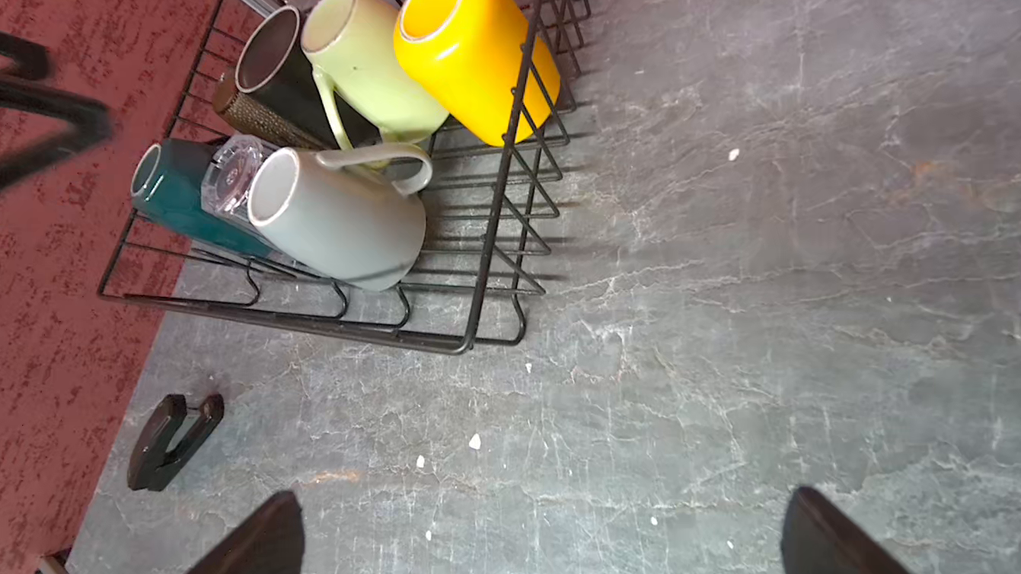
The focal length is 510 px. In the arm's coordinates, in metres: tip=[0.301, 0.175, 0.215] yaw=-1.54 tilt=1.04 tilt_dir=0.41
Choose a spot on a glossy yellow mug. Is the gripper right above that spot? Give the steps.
Glossy yellow mug: pixel (461, 30)
Where the gripper would land: (758, 516)
Gap right in the image ~ -0.102 m
Gap up in the image ~ 0.238 m
Image right, in the arm's axes = (cos(yaw), sin(yaw)) = (cos(-1.54), sin(-1.54)) = (0.031, -1.000)
Image up, in the arm's axes = (-sin(yaw), cos(yaw)) = (1.000, 0.031)
Move = gap right * image right + gap up * image up = -0.102 * (0.031, -1.000) + 0.238 * (1.000, 0.031) = (0.235, 0.109) m
Goal = tip + move = (0.301, 0.175) + (0.235, 0.109) = (0.536, 0.284) m
Distance to move = sqrt(0.235**2 + 0.109**2) = 0.259 m
Lined up (within 0.02 m)? 0.259 >= 0.02, so no
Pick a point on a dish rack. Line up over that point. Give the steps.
Dish rack: pixel (419, 307)
Where the gripper would land: (758, 516)
Gap right in the image ~ -0.233 m
Gap up in the image ~ 0.136 m
Image right, in the arm's axes = (cos(yaw), sin(yaw)) = (cos(-1.54), sin(-1.54)) = (0.031, -1.000)
Image up, in the arm's axes = (-sin(yaw), cos(yaw)) = (1.000, 0.031)
Move = gap right * image right + gap up * image up = -0.233 * (0.031, -1.000) + 0.136 * (1.000, 0.031) = (0.129, 0.237) m
Goal = tip + move = (0.301, 0.175) + (0.129, 0.237) = (0.430, 0.412) m
Distance to move = sqrt(0.129**2 + 0.237**2) = 0.270 m
Already lined up (within 0.02 m)? 0.270 >= 0.02, so no
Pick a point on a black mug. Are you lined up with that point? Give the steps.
Black mug: pixel (272, 72)
Where the gripper would land: (758, 516)
Gap right in the image ~ -0.293 m
Gap up in the image ~ 0.292 m
Image right, in the arm's axes = (cos(yaw), sin(yaw)) = (cos(-1.54), sin(-1.54)) = (0.031, -1.000)
Image up, in the arm's axes = (-sin(yaw), cos(yaw)) = (1.000, 0.031)
Move = gap right * image right + gap up * image up = -0.293 * (0.031, -1.000) + 0.292 * (1.000, 0.031) = (0.283, 0.302) m
Goal = tip + move = (0.301, 0.175) + (0.283, 0.302) = (0.584, 0.477) m
Distance to move = sqrt(0.283**2 + 0.302**2) = 0.414 m
Lined up (within 0.02 m)? 0.414 >= 0.02, so no
